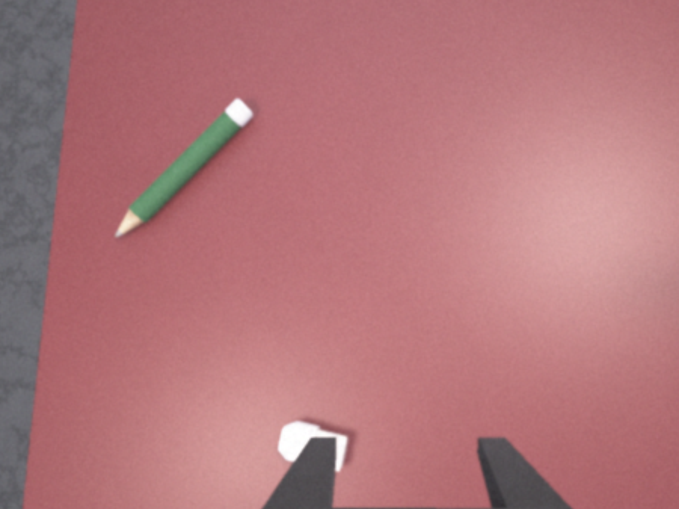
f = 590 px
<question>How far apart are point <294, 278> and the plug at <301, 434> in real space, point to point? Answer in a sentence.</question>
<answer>The plug at <301, 434> lies at a distance from point <294, 278> of about 9.4 cm.</answer>
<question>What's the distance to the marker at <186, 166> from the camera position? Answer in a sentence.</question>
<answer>The z-distance from the camera to the marker at <186, 166> is 38.1 cm.</answer>
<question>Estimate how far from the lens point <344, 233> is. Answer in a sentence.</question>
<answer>The distance from the camera to point <344, 233> is 36.9 cm.</answer>
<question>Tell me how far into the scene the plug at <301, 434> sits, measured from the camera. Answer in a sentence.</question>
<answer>The distance from the camera to the plug at <301, 434> is 34.0 cm.</answer>
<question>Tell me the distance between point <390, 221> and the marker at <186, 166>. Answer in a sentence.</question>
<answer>The distance separating point <390, 221> and the marker at <186, 166> is roughly 13.2 cm.</answer>
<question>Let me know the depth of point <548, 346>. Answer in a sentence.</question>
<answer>From the look of it, point <548, 346> is 33.5 cm from the camera.</answer>
